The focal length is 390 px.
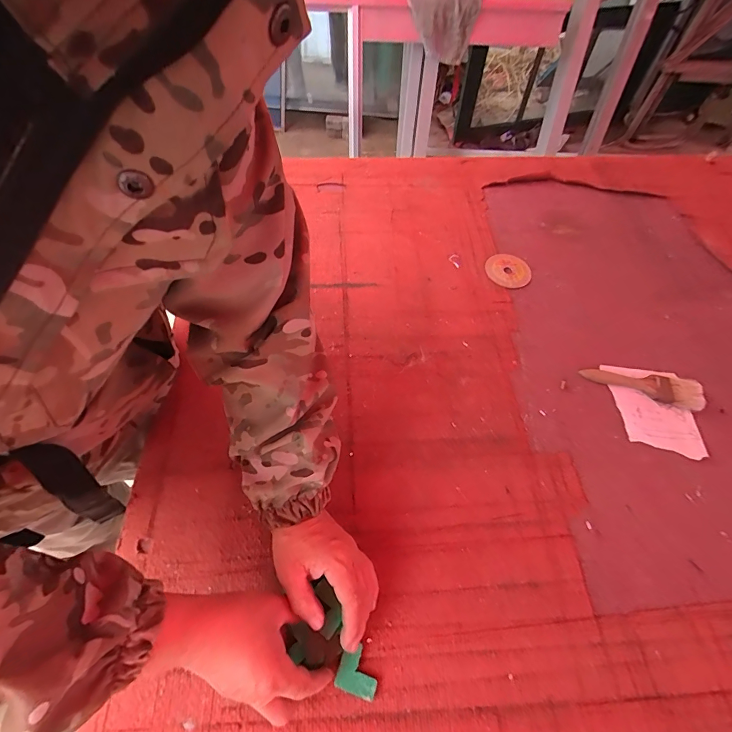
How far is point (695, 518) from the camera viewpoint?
47.2cm

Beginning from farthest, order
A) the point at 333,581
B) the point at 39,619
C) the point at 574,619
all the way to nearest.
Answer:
the point at 574,619 → the point at 333,581 → the point at 39,619

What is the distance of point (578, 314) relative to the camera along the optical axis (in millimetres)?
689

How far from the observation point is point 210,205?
0.211m

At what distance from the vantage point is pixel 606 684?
0.389 metres

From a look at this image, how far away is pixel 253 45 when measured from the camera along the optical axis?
0.150 metres

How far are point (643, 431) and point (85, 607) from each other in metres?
0.642

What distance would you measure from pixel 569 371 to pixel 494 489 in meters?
0.229

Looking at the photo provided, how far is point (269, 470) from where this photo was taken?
38.7 cm

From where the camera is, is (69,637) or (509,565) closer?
(69,637)

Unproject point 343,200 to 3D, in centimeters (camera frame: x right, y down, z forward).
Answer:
(-4.8, -34.5, 80.7)

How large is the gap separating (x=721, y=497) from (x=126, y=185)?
2.209ft

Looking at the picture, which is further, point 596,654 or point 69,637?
point 596,654

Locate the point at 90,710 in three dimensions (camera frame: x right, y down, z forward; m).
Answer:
(-0.179, 0.224, 0.251)

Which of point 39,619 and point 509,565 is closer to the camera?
point 39,619

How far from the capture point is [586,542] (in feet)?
1.520

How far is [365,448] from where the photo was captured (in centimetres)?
51.8

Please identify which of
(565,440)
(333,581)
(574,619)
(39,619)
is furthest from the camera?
(565,440)

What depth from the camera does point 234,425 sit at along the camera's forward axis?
38.2 cm

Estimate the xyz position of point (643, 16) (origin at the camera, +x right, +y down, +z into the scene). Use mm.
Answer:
(1239, -1562, 1724)

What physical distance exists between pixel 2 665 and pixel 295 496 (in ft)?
0.740

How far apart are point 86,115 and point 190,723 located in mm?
496

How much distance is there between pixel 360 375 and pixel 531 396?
0.256m
